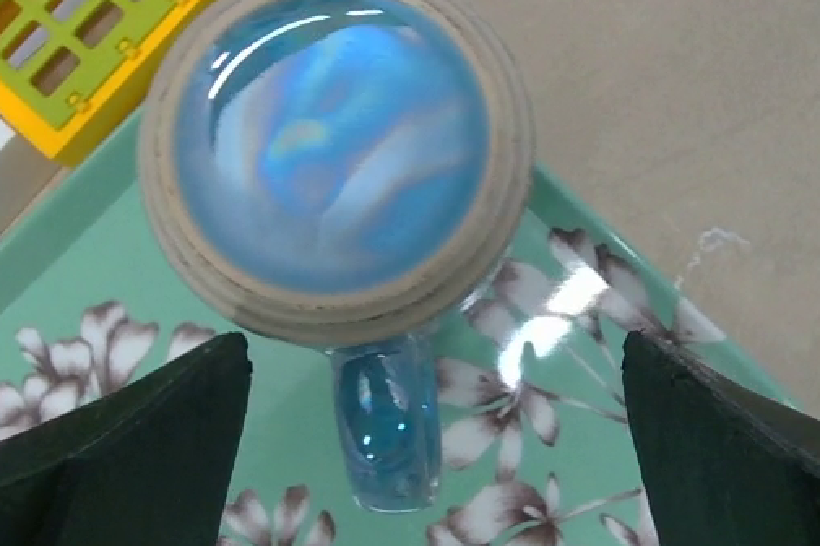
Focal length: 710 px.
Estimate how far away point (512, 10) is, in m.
0.27
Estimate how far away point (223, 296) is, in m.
0.14
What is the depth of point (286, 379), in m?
0.25
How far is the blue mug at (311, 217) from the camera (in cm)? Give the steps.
True size ≈ 7.5 cm
Endpoints: (140, 165), (491, 273)
Size in pixels = √((491 − 140)² + (273 − 165)²) = 367 px
Distance = focal length × true size ÷ size in pixels = 710 × 7.5 ÷ 367 = 14.5 cm
